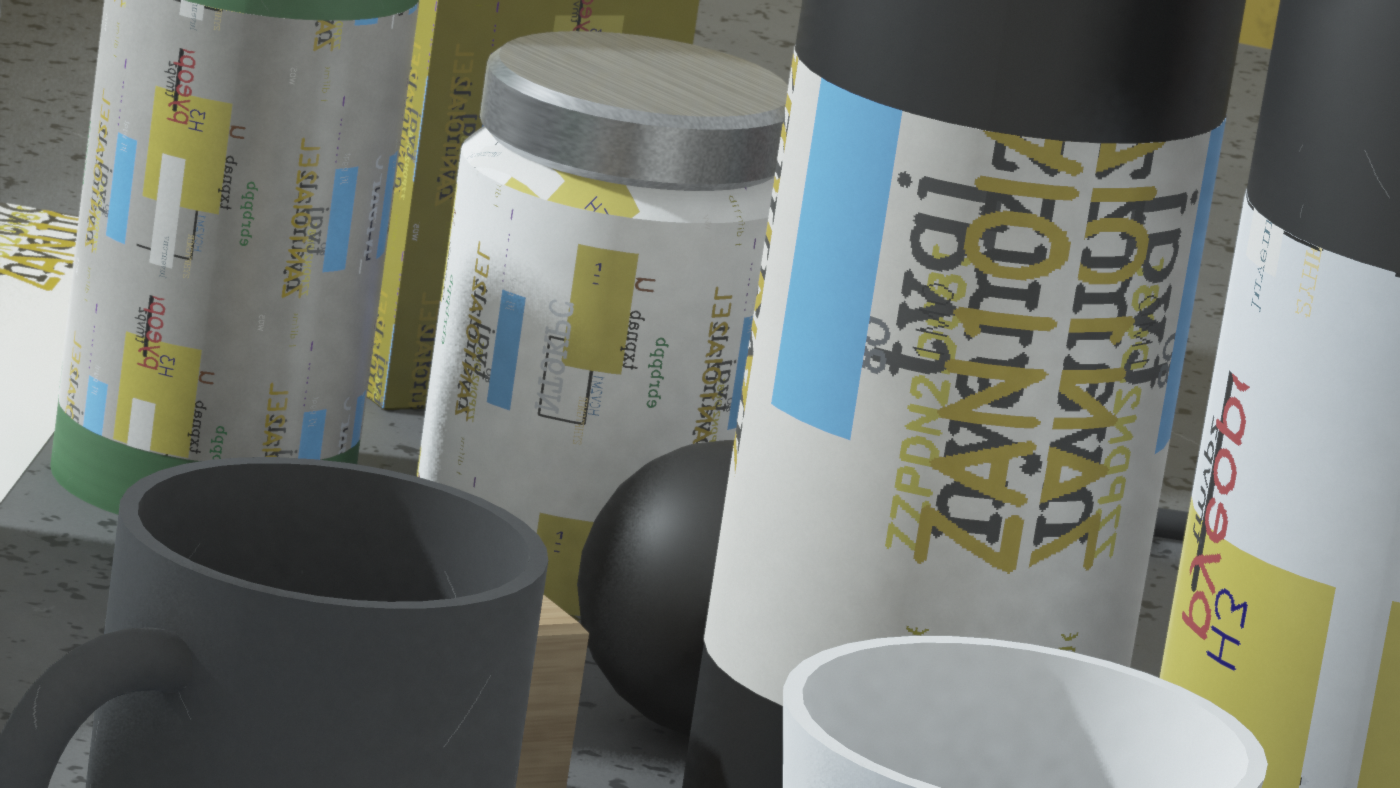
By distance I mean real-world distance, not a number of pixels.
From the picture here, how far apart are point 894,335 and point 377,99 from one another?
20.6 centimetres

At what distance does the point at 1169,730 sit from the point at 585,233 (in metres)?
0.231

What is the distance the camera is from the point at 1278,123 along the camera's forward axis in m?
1.014

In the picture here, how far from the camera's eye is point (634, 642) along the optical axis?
115.3 centimetres

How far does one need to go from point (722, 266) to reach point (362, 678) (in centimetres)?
24.1

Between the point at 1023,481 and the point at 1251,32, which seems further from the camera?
the point at 1251,32

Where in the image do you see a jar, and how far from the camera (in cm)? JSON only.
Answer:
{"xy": [598, 274], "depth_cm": 119.4}

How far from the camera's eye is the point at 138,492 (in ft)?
3.307

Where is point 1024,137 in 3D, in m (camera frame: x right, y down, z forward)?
(0.055, -0.043, 1.045)

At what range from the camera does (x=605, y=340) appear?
119.8 centimetres

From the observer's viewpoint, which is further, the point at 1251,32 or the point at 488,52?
the point at 1251,32

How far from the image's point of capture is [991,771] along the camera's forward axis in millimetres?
1014

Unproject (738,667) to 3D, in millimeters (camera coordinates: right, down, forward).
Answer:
(7, 48, 1093)

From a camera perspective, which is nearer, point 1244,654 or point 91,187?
point 1244,654

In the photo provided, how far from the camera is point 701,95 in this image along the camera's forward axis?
3.957 ft

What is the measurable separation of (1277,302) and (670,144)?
20.4cm

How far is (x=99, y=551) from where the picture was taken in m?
1.228

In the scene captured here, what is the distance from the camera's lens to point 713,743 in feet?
3.615
